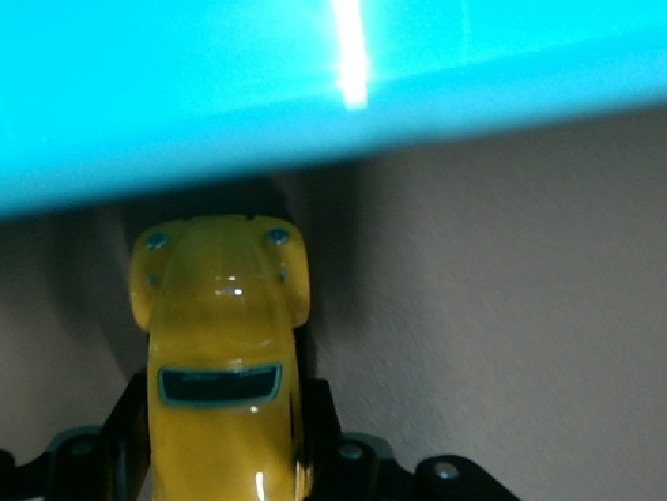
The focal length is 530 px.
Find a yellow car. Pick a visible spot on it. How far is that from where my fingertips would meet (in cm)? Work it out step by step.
Where the fingertips would meet: at (229, 425), depth ~ 16.4 cm
Yellow car: at (218, 282), depth ~ 13.5 cm
Ahead = object depth - fingertip depth = 13.5 - 16.4 = -2.9 cm
Right of the fingertips ~ -0.1 cm
Down from the fingertips ~ -4.8 cm
Total distance = sqrt(ahead**2 + right**2 + down**2) = sqrt((-2.9)**2 + (-0.1)**2 + (-4.8)**2) = 5.6 cm
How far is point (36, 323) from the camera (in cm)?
16.4
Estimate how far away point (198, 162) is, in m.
0.15
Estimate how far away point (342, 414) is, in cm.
16.5
